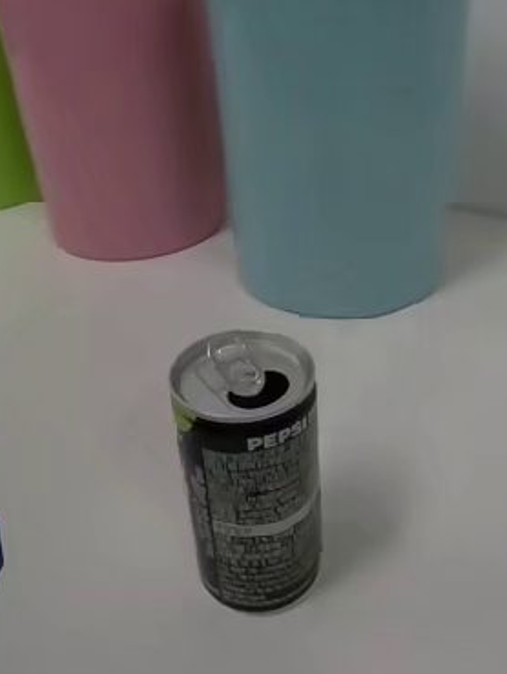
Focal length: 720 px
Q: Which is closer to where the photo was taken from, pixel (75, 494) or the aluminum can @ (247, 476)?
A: Going with the aluminum can @ (247, 476).
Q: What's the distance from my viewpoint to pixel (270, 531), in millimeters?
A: 264mm, roughly.
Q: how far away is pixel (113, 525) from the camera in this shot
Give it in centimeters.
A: 33.2cm from the camera.
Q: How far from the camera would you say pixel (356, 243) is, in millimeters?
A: About 440mm.
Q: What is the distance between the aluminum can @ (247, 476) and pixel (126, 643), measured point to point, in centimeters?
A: Roughly 9.1cm in a straight line.
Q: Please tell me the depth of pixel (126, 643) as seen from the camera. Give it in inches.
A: Around 11.0in.
